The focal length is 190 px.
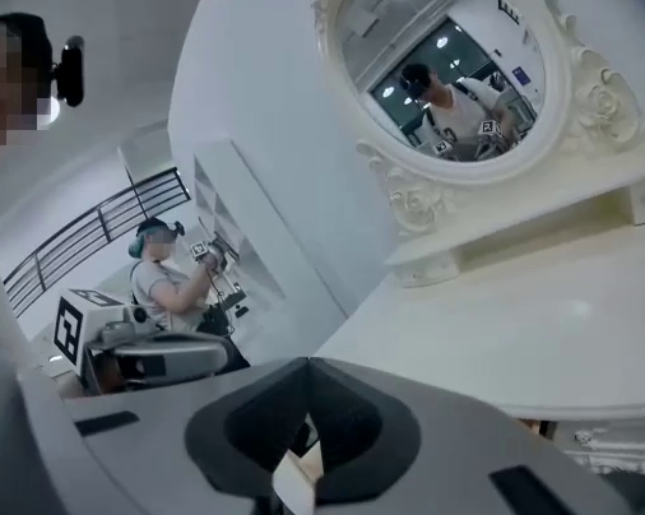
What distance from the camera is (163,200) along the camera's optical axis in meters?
2.669

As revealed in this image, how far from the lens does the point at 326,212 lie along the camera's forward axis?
0.838 metres

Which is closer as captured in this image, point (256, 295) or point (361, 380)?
point (361, 380)

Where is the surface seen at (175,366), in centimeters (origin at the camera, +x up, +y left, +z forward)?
(-9.2, 12.4, 12.3)

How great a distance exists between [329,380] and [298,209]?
3.097ft

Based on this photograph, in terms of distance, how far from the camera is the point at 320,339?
1.045 m

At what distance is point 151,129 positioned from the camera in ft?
8.507

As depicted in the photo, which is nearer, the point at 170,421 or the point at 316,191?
the point at 170,421

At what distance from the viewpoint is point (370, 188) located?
24.67 inches

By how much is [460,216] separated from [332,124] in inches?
19.48

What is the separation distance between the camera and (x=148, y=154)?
2667 millimetres

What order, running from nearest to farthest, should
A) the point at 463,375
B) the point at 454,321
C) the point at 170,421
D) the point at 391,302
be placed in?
the point at 170,421
the point at 463,375
the point at 454,321
the point at 391,302

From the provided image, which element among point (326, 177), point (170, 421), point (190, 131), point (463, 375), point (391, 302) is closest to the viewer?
point (170, 421)

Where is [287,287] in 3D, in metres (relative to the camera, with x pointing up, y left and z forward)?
(-0.165, 0.192, 1.031)

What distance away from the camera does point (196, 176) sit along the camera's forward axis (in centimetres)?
111.9

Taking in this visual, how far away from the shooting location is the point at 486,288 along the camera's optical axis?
1.004 feet

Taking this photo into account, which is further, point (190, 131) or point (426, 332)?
point (190, 131)

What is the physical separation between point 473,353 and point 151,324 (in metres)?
0.417

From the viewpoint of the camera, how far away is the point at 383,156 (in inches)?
19.25

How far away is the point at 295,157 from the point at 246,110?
1.440ft

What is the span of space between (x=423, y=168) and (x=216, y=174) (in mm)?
1081

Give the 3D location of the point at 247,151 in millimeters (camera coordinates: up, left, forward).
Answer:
(641, 438, 1019)

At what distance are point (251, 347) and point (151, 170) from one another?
155.34 inches
